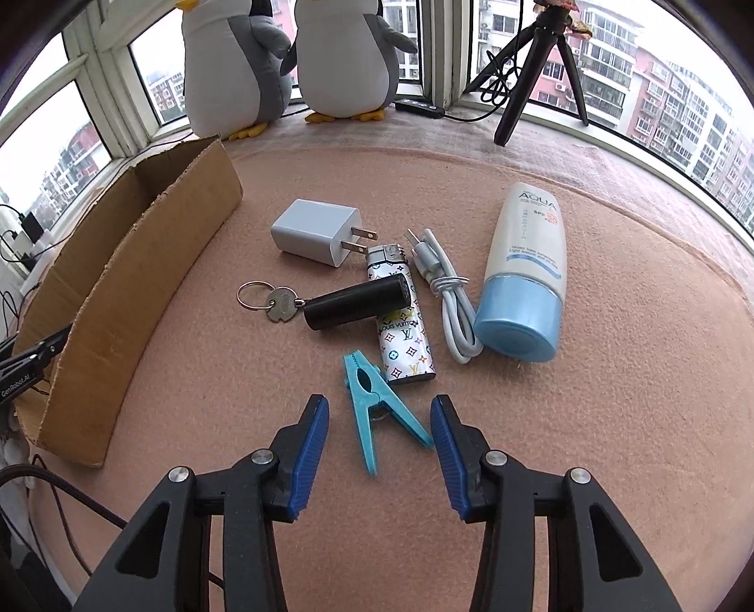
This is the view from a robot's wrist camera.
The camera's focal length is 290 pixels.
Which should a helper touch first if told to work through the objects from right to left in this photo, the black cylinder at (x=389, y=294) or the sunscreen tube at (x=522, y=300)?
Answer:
the sunscreen tube
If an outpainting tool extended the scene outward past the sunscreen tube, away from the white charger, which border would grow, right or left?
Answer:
right
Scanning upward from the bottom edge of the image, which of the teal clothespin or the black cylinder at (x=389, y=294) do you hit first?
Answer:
the teal clothespin
